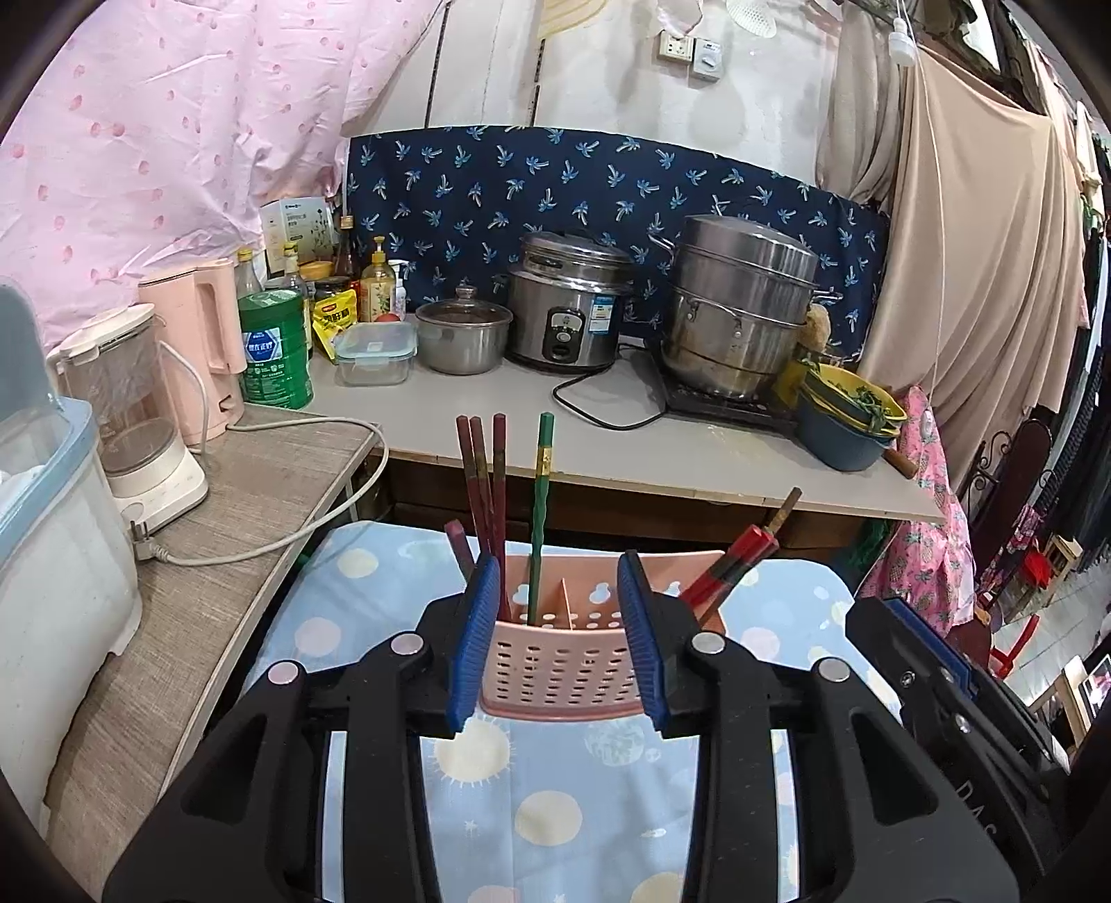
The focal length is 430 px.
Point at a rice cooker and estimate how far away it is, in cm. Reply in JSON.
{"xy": [569, 283], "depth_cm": 73.8}
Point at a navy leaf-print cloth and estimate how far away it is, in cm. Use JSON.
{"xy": [453, 199], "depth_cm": 90.3}
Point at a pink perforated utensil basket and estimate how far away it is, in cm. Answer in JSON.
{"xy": [564, 669], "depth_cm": 26.6}
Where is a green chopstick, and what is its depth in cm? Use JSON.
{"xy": [534, 556], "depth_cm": 28.2}
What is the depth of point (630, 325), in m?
1.069
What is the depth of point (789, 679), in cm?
6.6
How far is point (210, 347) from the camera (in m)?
0.410
